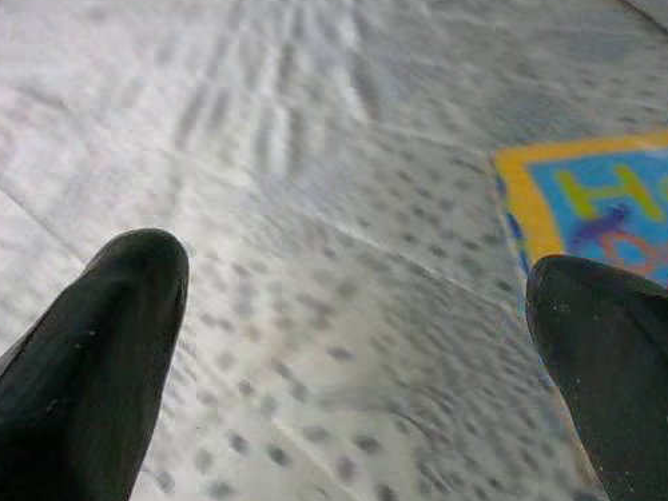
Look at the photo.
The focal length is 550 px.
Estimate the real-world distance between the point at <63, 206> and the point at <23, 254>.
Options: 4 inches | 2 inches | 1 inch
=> 2 inches
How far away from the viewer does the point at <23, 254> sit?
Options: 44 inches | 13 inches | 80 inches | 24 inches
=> 13 inches
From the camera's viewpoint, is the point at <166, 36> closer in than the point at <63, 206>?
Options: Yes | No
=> No
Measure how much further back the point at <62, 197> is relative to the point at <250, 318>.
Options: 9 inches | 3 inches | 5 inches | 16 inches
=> 5 inches
